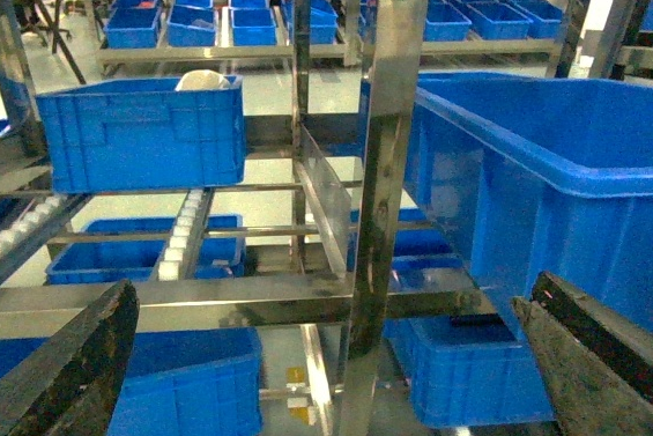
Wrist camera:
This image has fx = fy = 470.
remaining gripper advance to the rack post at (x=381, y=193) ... 29.3 centimetres
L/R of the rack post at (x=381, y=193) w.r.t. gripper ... right
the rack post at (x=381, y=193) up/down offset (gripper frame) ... down by 14.8 centimetres
